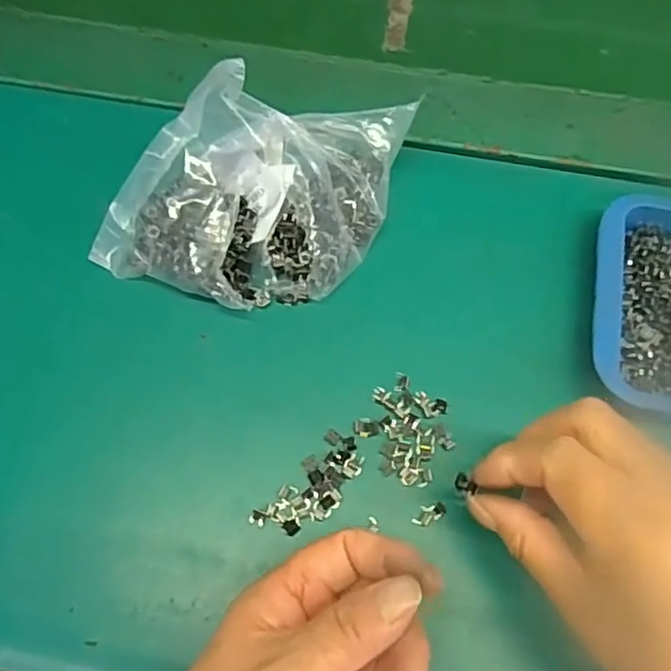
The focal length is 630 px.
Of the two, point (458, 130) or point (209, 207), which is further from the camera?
point (458, 130)

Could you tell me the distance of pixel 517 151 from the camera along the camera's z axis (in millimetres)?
366

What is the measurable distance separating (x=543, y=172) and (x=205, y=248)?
0.634 ft

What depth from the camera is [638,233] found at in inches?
13.36

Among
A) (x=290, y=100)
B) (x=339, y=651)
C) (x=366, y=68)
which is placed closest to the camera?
(x=339, y=651)

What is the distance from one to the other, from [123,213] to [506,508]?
23.4 centimetres

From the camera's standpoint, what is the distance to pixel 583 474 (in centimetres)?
21.8

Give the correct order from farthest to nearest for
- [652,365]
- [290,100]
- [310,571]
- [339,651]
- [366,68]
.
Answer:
[366,68]
[290,100]
[652,365]
[310,571]
[339,651]

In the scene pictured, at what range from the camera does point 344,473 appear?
0.30 m

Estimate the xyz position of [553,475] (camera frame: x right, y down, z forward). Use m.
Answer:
(0.077, 0.050, 0.223)

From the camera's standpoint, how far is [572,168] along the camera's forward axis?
0.36 meters

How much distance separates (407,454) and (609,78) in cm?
27.7

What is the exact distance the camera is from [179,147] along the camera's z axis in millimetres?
319

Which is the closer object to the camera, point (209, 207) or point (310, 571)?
point (310, 571)

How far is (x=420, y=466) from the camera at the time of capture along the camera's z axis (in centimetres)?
30.0

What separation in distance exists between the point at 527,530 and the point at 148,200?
0.24 meters

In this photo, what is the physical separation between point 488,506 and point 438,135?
0.22 metres

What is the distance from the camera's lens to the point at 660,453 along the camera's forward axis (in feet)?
0.75

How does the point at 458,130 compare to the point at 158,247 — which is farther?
the point at 458,130

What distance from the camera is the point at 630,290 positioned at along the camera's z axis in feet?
1.06

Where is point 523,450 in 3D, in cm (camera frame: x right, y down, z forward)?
(7.1, 4.4, 23.9)

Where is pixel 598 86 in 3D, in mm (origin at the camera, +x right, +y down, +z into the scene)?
(165, -156, 401)

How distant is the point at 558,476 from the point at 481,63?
0.29 metres
